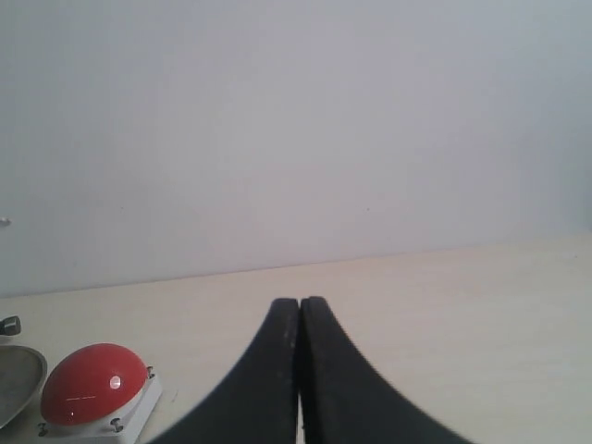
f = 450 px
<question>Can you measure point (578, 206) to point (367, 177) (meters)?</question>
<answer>approx. 0.324 m</answer>
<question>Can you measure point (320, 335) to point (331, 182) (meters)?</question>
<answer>approx. 0.606 m</answer>
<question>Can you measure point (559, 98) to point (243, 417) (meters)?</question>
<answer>approx. 0.717 m</answer>
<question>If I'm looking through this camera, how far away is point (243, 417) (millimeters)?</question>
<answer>approx. 67 mm</answer>
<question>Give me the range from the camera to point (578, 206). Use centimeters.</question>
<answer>approx. 69.9 cm</answer>
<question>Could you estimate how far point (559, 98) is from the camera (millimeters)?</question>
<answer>approx. 648 mm</answer>
